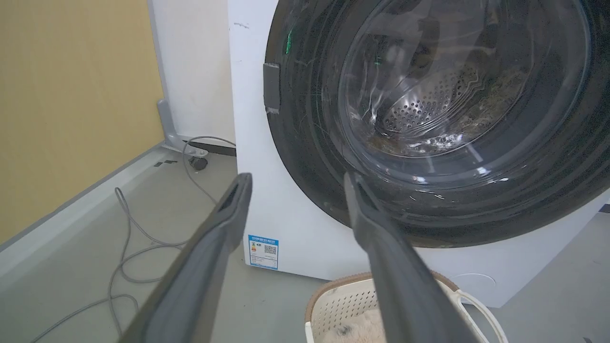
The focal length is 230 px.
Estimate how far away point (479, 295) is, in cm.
49.8
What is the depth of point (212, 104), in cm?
94.2
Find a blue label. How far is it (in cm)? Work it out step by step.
Location: (263, 250)
Endpoints: (249, 249), (278, 255)
Apparent size = √((278 − 249)² + (255 − 249)²) = 30 px
Actual size ≈ 6.8 cm
Distance from the camera = focal length × actual size ÷ apparent size = 230 × 6.8 ÷ 30 = 52.1 cm
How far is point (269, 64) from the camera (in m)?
0.284
